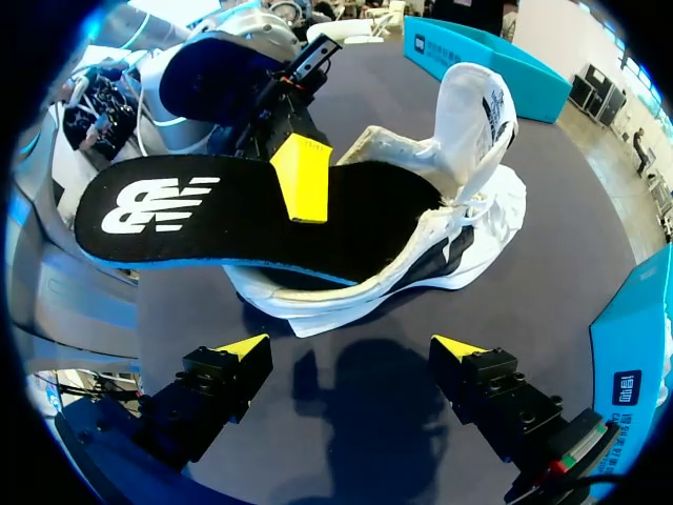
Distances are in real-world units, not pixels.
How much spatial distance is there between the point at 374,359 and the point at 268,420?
126mm

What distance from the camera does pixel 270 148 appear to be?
0.10 meters

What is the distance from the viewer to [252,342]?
0.305ft

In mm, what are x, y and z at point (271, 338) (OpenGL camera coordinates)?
(-78, -78, -197)

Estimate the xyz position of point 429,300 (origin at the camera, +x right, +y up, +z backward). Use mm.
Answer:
(74, -39, -198)

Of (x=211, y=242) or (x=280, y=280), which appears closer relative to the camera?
(x=211, y=242)

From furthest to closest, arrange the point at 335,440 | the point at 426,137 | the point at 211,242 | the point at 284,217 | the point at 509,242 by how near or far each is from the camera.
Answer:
the point at 426,137, the point at 509,242, the point at 335,440, the point at 284,217, the point at 211,242

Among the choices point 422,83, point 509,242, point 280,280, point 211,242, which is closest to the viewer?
point 211,242

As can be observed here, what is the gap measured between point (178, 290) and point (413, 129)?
40.4cm

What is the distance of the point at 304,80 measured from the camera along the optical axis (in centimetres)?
10.6

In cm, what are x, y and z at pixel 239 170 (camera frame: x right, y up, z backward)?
(-4.9, 3.9, -8.3)

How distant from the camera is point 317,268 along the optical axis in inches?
3.90

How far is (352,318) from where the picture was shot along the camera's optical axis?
18.9 centimetres

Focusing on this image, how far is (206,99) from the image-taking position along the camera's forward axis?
9.5cm

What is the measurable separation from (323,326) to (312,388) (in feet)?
0.20

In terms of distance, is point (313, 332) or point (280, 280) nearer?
point (280, 280)

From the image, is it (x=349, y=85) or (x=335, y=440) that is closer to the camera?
(x=335, y=440)

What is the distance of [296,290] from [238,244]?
0.156 feet

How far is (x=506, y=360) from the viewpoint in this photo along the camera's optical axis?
0.203 feet

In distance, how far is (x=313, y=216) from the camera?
3.80 inches

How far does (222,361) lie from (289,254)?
53mm

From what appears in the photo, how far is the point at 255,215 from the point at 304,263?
30 mm

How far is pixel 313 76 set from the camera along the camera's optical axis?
10.5cm
